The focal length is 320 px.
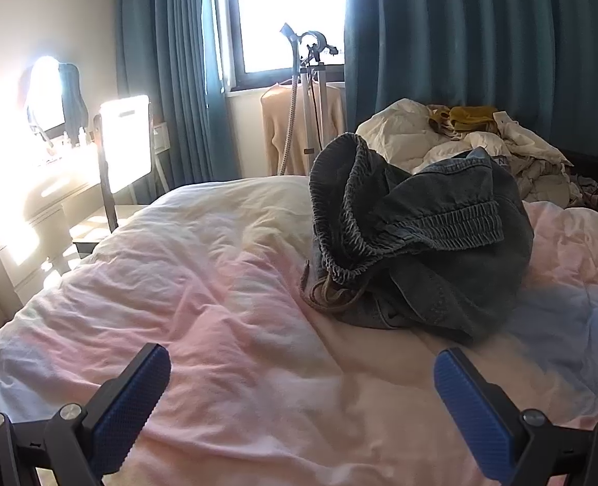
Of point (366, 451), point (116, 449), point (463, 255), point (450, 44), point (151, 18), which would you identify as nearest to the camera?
point (116, 449)

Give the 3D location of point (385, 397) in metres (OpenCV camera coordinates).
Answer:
(0.076, 0.134, 0.247)

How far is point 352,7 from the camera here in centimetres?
115.3

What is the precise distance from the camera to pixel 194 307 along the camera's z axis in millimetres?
353

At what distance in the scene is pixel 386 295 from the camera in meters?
0.325

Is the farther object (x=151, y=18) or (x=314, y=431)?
(x=151, y=18)

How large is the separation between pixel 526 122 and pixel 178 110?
1857 millimetres

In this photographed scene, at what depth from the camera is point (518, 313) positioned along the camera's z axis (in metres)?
0.313

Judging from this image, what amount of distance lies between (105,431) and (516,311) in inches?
16.19

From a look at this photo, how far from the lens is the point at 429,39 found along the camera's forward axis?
116.1cm

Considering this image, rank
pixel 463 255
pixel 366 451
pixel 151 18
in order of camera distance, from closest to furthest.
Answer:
pixel 366 451, pixel 463 255, pixel 151 18

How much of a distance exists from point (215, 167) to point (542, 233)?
5.138 feet

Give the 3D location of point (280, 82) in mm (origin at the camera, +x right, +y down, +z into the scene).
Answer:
(-95, -840, 1503)

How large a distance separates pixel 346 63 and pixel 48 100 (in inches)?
57.94

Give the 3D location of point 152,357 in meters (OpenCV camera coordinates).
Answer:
(-0.050, 0.038, 0.094)

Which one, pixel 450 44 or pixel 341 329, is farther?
pixel 450 44

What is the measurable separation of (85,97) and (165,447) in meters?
1.825

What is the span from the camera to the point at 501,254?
31.9 centimetres

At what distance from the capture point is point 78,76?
1182 millimetres

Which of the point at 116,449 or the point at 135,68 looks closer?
the point at 116,449

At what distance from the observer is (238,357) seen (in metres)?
0.275

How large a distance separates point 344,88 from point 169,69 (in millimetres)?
972

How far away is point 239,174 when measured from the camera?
1.785 m
